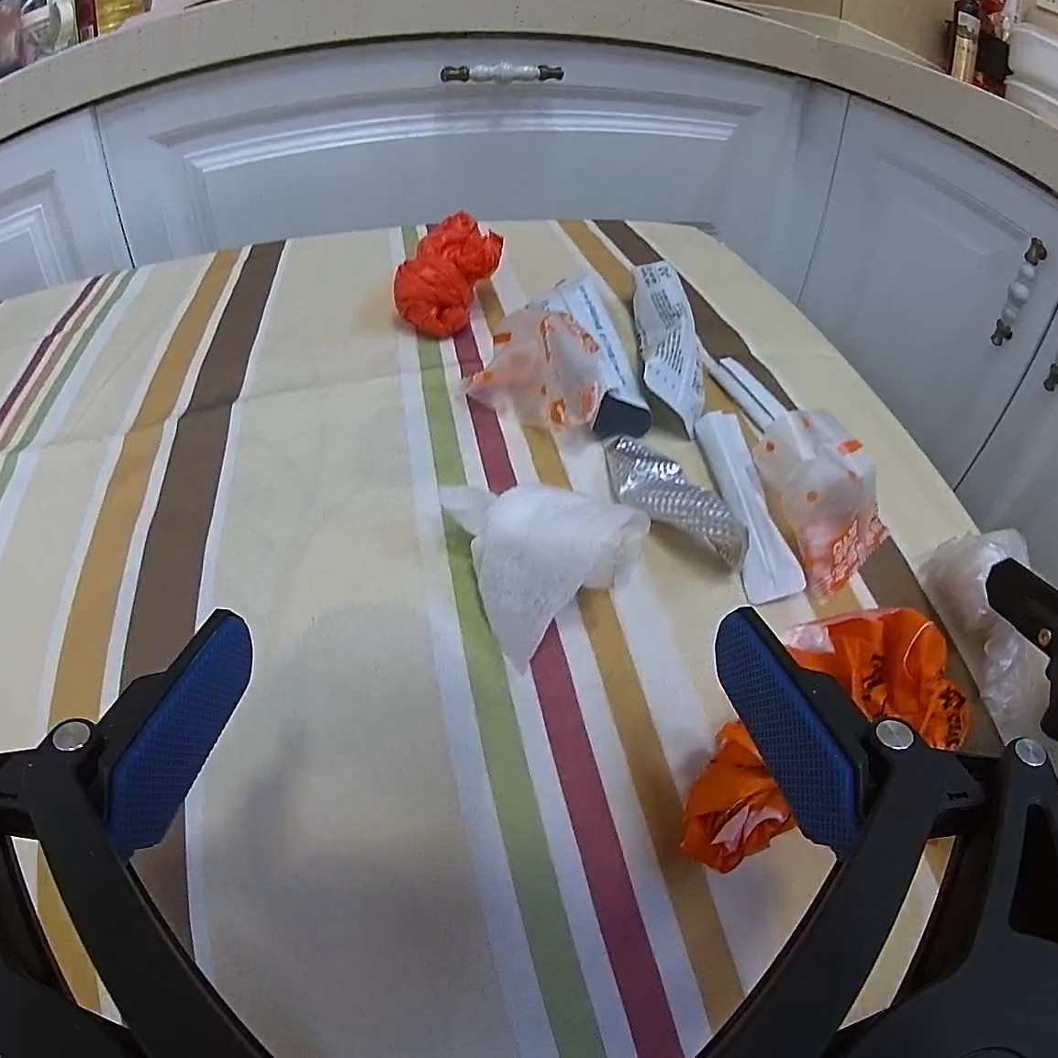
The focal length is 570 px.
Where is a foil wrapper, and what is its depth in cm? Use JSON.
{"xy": [649, 480], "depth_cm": 21.2}
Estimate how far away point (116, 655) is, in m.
0.167
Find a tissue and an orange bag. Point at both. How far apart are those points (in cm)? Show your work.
Tissue: at (541, 542), depth ~ 17.1 cm
Orange bag: at (429, 285), depth ~ 29.2 cm
Difference in the image plane ~ 12.7 cm
Depth difference = 29.2 - 17.1 = 12.1 cm
Distance = sqrt(difference in the image plane**2 + depth difference**2) = sqrt(12.7**2 + 12.1**2) = 17.5 cm
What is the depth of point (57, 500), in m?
0.218
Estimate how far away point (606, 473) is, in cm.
23.5
